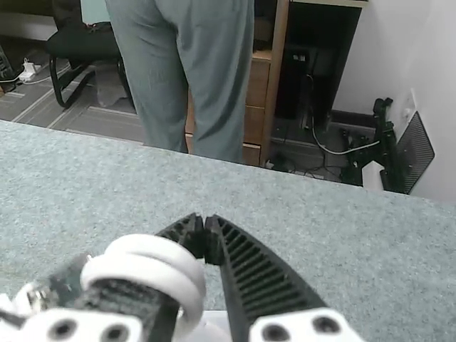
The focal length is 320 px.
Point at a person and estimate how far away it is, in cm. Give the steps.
Location: (184, 71)
Opposite edges: (128, 81), (248, 81)
Size in pixels = 248 - 128 = 120 px
Physical size ≈ 33.0 cm
Depth = focal length · physical size / size in pixels = 320 · 33.0 / 120 = 88.0 cm
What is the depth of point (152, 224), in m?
0.477
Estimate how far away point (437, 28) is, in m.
1.113
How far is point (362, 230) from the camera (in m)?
0.463
